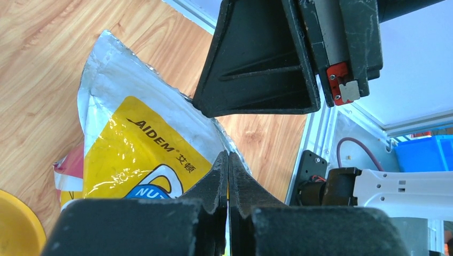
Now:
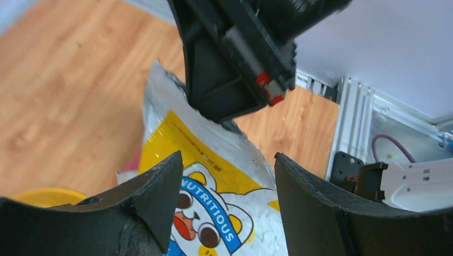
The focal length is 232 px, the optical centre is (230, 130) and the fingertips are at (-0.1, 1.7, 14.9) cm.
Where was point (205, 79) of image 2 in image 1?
[237, 54]
